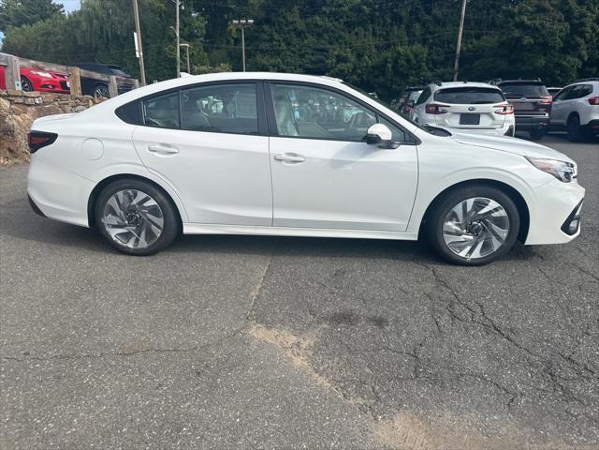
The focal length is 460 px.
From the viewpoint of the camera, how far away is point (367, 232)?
154 inches

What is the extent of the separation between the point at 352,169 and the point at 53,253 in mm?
2781

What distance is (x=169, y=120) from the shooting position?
3936 millimetres

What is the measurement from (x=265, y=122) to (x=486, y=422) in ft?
8.94

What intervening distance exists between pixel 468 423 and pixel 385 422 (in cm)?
39

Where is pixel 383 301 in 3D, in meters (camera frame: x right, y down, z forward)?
(0.61, 0.55, 3.31)

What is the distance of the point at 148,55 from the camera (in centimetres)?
5312

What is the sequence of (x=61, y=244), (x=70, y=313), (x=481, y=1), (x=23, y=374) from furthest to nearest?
1. (x=481, y=1)
2. (x=61, y=244)
3. (x=70, y=313)
4. (x=23, y=374)

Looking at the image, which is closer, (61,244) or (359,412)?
(359,412)

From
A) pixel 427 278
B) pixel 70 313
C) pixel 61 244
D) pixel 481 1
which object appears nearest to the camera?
pixel 70 313

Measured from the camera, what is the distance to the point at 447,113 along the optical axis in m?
9.22

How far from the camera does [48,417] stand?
7.05ft

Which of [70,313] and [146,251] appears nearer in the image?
[70,313]

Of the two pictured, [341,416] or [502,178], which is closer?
[341,416]

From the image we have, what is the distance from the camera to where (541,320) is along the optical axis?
10.0 feet

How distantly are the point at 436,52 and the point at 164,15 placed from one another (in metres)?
29.7

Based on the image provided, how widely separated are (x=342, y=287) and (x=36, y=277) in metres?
2.43

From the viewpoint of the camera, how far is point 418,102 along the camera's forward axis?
1061 centimetres

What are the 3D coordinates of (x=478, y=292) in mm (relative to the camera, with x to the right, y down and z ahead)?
(1360, 508, 3465)

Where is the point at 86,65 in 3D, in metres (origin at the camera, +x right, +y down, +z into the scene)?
(-9.95, -7.46, 21.34)

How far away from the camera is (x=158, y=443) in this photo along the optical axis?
6.58 feet

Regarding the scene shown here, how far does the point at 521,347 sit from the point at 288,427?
1.54m

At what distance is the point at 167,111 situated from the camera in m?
3.94
